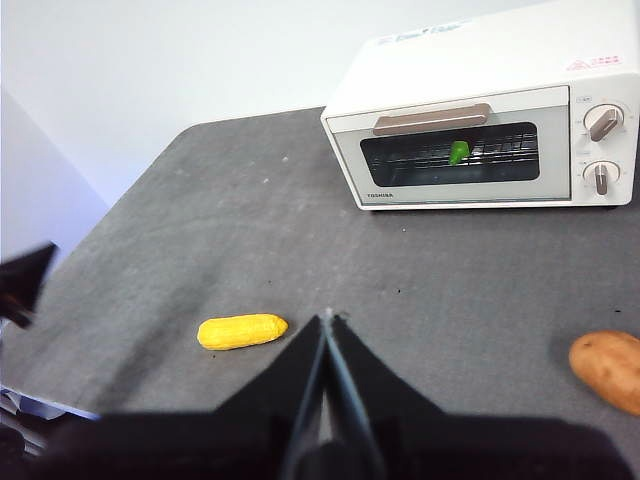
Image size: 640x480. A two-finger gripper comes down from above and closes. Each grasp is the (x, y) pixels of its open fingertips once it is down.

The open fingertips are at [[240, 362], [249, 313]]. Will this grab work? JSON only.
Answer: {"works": true}

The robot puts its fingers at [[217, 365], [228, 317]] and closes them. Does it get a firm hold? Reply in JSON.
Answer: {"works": true}

